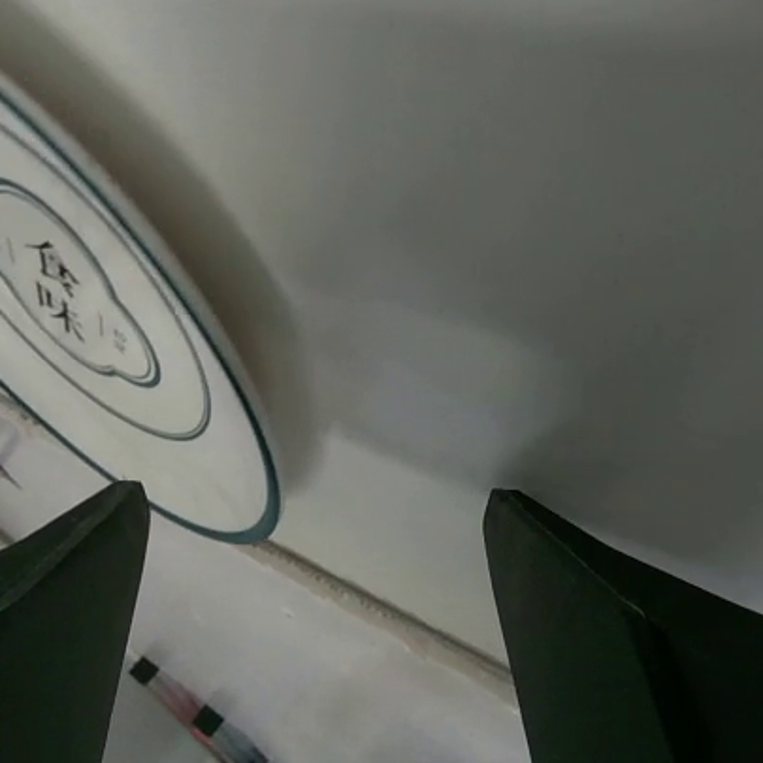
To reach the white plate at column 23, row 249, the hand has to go left.
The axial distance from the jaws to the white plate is 8.6 cm.
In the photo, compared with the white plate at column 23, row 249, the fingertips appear lower.
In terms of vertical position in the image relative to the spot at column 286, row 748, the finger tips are further up.
